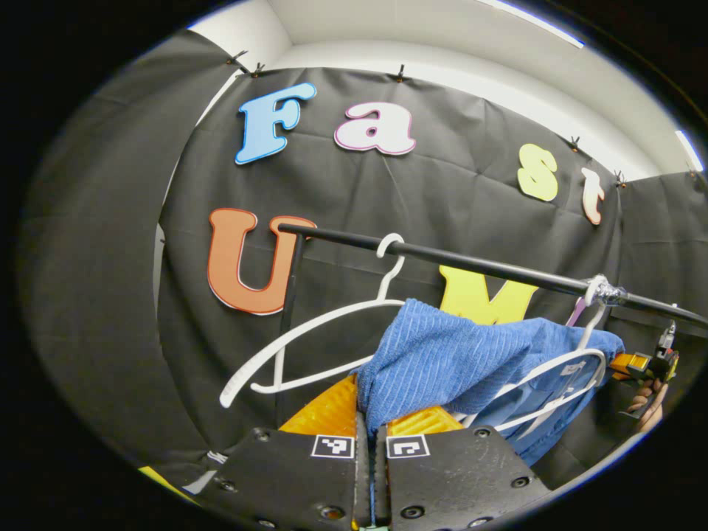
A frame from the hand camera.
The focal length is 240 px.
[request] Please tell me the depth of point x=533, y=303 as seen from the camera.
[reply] 0.561 meters
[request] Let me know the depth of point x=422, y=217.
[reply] 0.567 meters
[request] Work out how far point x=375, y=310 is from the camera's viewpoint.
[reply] 0.565 meters
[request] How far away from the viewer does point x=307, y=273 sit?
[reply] 0.566 meters
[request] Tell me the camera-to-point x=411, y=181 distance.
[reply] 0.563 meters
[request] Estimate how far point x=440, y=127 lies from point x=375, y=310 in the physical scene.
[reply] 0.629 meters
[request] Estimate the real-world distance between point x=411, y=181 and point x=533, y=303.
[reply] 0.555 meters
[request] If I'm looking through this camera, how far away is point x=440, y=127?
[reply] 0.556 meters
